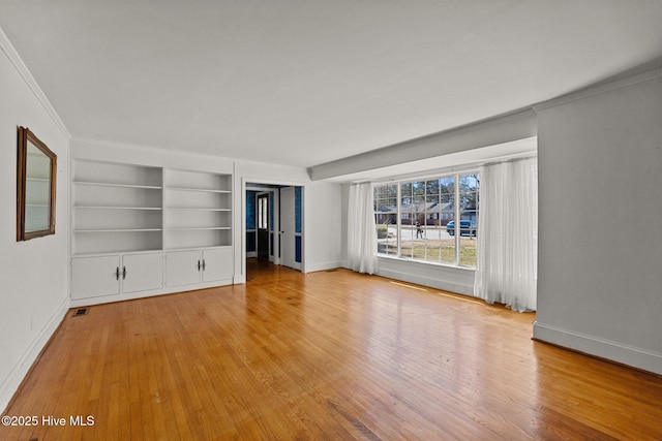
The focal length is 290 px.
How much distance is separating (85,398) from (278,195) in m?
6.32

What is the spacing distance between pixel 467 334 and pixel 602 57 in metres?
2.79

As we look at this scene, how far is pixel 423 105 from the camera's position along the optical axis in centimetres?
307

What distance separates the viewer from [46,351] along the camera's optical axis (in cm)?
285

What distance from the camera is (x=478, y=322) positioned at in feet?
11.9

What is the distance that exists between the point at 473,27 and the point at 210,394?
311 centimetres

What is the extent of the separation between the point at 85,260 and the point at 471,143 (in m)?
5.80

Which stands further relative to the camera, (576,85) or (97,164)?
(97,164)

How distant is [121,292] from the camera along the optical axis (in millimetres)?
4613

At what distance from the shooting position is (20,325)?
2.34 meters

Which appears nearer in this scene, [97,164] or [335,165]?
[97,164]

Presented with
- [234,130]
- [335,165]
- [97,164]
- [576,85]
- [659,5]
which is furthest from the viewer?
[335,165]

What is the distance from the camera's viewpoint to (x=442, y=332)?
3.32m

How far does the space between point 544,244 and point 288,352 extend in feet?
9.47

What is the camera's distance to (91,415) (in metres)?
1.91

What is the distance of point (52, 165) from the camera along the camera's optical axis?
3189 mm

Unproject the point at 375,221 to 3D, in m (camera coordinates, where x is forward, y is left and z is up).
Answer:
(6.85, -1.07, -0.02)

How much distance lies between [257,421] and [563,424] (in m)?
1.94

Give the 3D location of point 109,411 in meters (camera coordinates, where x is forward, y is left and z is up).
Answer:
(1.95, 1.50, -1.29)

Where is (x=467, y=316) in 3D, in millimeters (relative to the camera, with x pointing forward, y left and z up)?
(3836, -1814, -1283)

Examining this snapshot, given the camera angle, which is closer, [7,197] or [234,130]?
[7,197]

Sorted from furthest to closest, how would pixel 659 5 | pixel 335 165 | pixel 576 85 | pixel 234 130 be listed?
1. pixel 335 165
2. pixel 234 130
3. pixel 576 85
4. pixel 659 5

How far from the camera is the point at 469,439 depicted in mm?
1678
